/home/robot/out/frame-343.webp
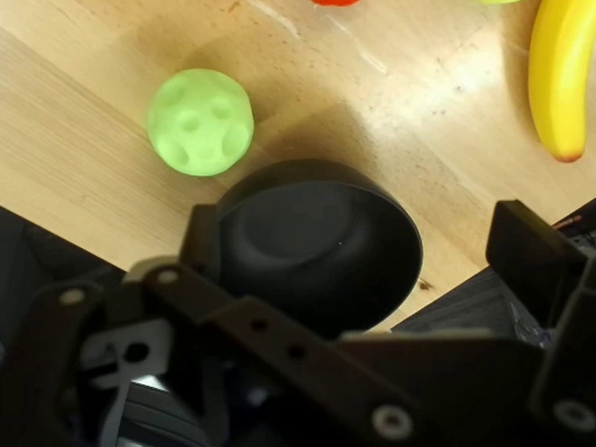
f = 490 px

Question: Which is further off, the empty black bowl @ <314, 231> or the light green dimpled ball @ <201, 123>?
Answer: The empty black bowl.

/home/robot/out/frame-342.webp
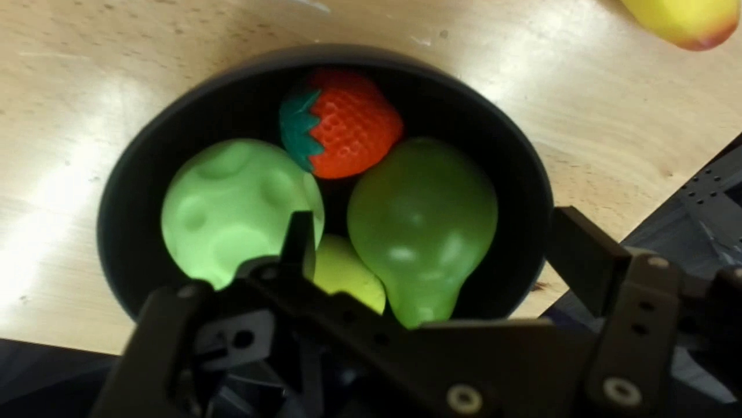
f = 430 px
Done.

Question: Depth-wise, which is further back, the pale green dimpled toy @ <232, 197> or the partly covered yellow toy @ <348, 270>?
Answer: The partly covered yellow toy.

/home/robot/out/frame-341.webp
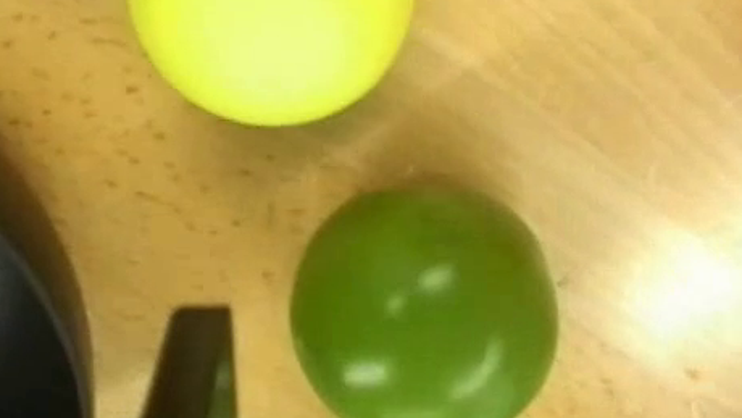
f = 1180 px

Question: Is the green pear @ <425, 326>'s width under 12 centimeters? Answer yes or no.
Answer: Yes.

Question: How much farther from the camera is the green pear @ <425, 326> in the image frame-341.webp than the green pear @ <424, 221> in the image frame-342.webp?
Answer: 9.1 centimeters.

